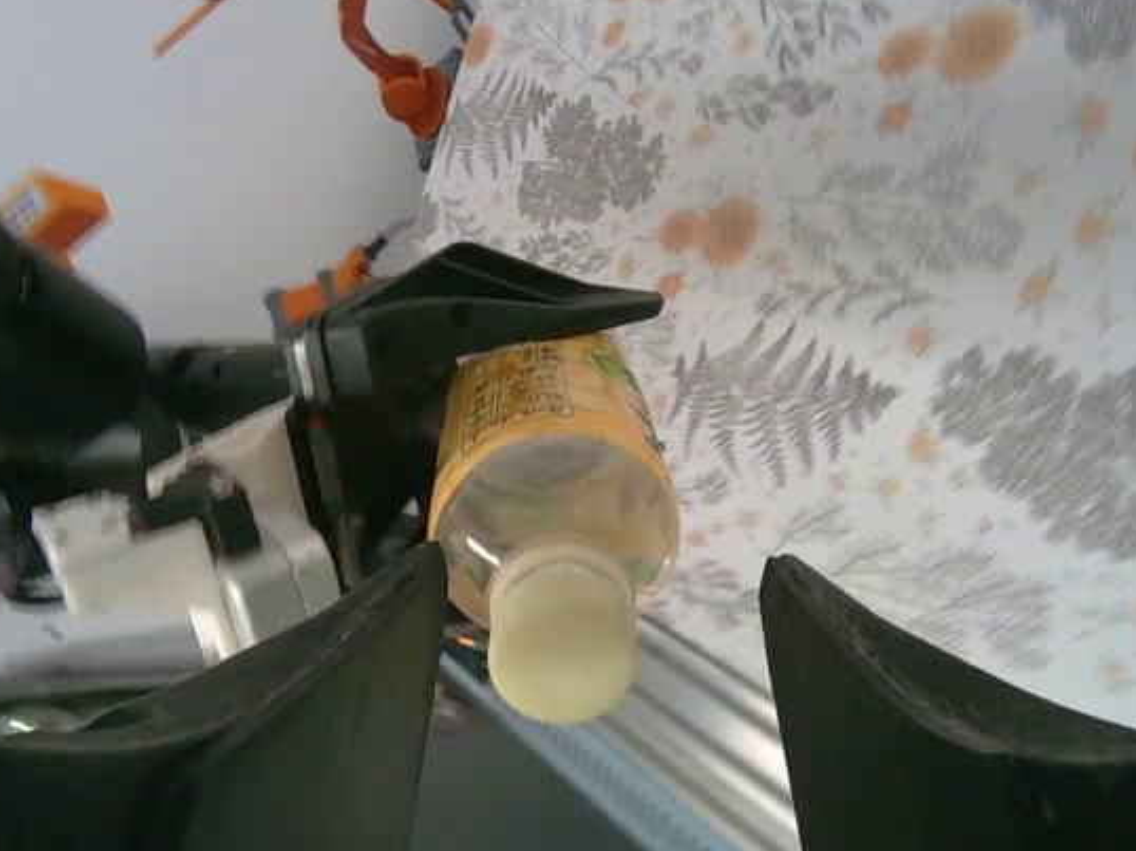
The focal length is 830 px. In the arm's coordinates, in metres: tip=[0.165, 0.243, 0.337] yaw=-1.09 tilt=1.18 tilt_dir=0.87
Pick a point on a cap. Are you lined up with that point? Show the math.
Cap: at (560, 636)
Spot straight below the gripper: (1079, 582)
Error right in the picture ≈ -0.015 m
Error up in the picture ≈ -0.014 m
Picture right, in the arm's axes = (cos(yaw), sin(yaw)) = (cos(-1.09), sin(-1.09)) = (0.462, -0.887)
Picture up, in the arm's axes = (-sin(yaw), cos(yaw)) = (0.887, 0.462)
Move = error right × picture right + error up × picture up = -0.015 × (0.462, -0.887) + (-0.014) × (0.887, 0.462) = (-0.019, 0.007) m
New position = tip + move = (0.165, 0.243) + (-0.019, 0.007) = (0.146, 0.250) m
Length of the move = √((-0.019)² + 0.007²) = 0.02025 m
Lined up (within 0.02 m)? 0.02025 ≥ 0.02, so no
